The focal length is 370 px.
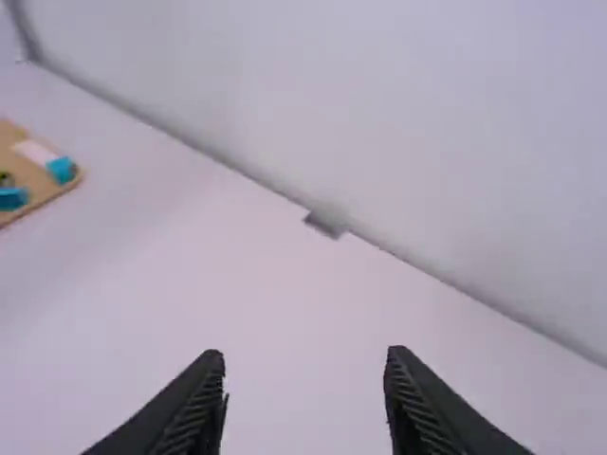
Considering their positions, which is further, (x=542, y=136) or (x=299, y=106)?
(x=299, y=106)

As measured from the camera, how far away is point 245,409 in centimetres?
39.7

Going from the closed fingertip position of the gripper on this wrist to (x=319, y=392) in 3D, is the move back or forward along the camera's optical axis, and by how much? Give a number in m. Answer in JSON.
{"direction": "forward", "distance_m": 0.325}

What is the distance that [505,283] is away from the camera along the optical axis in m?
0.528

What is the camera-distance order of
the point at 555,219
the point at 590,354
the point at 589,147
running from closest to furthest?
the point at 589,147, the point at 555,219, the point at 590,354

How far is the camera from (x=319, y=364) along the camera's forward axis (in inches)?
17.45

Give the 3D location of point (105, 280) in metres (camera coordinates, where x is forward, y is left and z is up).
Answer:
(0.473, 0.255, -0.062)

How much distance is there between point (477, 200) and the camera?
0.479 meters

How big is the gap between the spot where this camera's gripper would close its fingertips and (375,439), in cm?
36.2

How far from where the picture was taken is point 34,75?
2.495 ft

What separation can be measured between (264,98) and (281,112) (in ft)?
0.112

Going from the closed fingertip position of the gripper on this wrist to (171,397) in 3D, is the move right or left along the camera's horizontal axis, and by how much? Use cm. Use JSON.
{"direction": "left", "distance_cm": 2.5}

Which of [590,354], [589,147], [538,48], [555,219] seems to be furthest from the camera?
[590,354]

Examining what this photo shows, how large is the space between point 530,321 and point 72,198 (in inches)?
27.71

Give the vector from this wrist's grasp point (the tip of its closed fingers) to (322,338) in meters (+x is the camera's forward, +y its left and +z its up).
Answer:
(0.371, -0.022, -0.099)

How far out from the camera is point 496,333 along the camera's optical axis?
513mm

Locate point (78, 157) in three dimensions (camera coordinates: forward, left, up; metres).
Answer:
(0.617, 0.379, 0.124)

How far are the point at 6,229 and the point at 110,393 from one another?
29.0 centimetres

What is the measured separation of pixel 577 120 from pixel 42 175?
28.03 inches

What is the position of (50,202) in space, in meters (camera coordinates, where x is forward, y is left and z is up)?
(0.544, 0.375, 0.044)

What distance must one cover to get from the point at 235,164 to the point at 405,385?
640 mm

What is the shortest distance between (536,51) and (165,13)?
0.510m

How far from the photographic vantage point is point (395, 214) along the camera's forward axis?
0.559 meters

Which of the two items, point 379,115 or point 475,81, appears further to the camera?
point 379,115

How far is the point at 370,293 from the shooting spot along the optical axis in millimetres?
525

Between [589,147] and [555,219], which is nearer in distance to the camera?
[589,147]

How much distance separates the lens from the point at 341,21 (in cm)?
43.6
